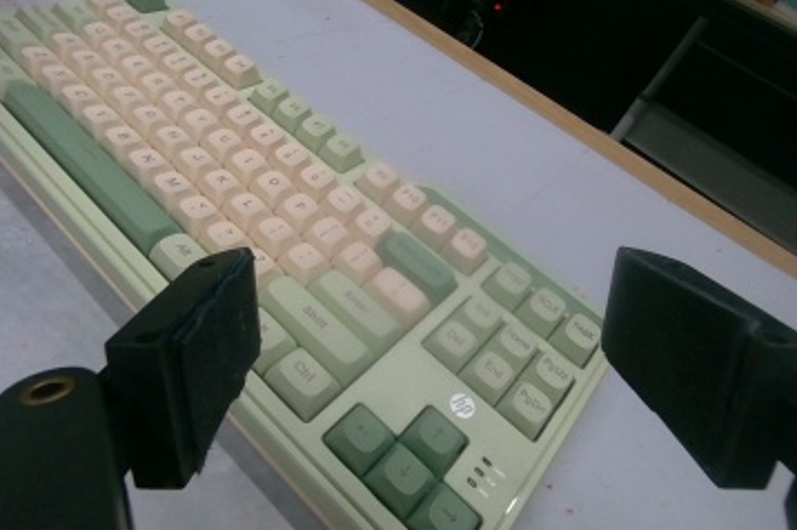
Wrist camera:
Prompt: If you removed whichever of the Ctrl key at (303, 384) or the green space bar is further right in the image, which would remain?
Response: the green space bar

Prompt: Which side of the green space bar needs a block so the Ctrl key at (303, 384) can't slide sideways into it, left or right, from the camera's view?
Response: right

Prompt: If this photo were rotated 180 degrees, which would then sit nearer the bottom edge, the green space bar or the Ctrl key at (303, 384)?
Response: the green space bar

